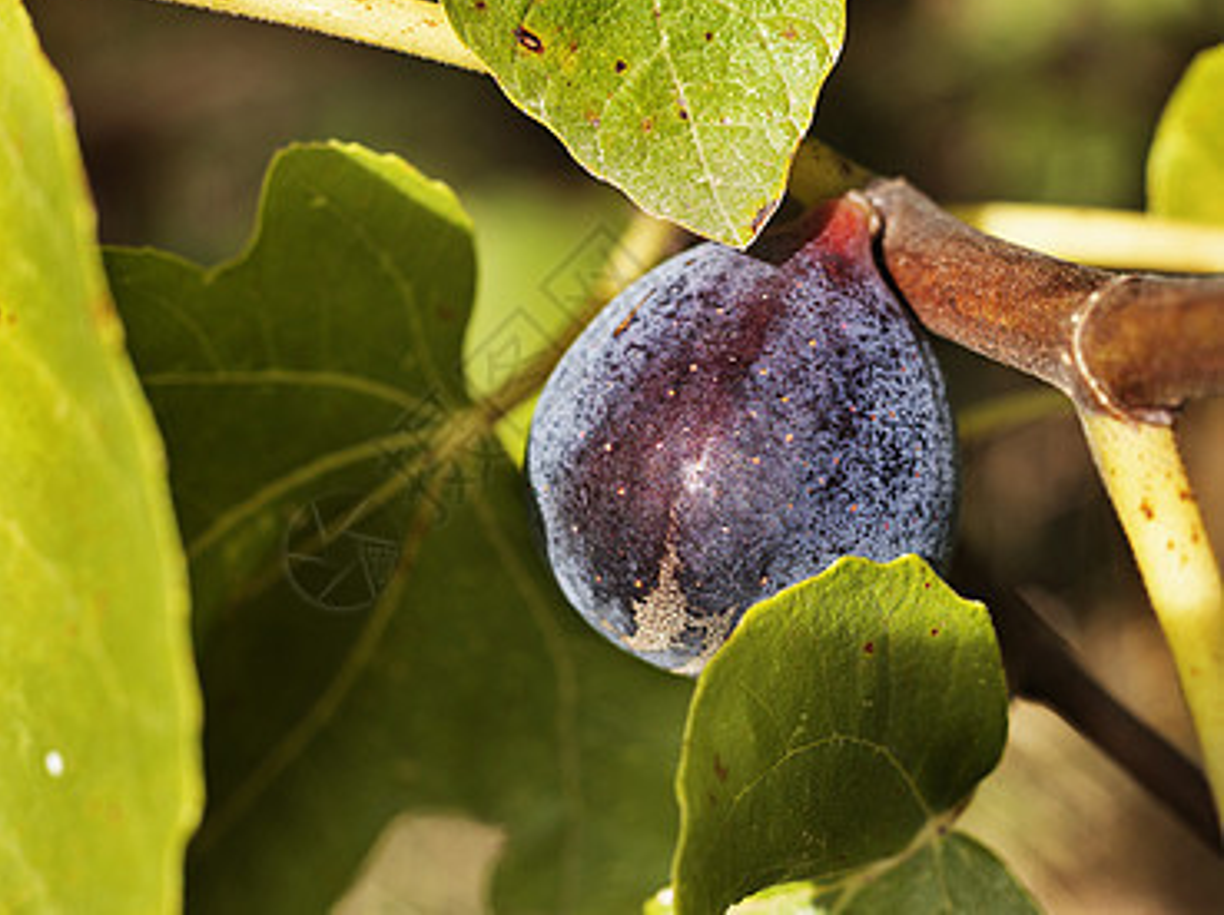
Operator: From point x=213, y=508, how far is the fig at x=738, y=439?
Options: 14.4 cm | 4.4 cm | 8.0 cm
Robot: 8.0 cm
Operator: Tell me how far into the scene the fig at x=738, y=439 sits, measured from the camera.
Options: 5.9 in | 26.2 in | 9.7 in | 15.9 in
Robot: 9.7 in
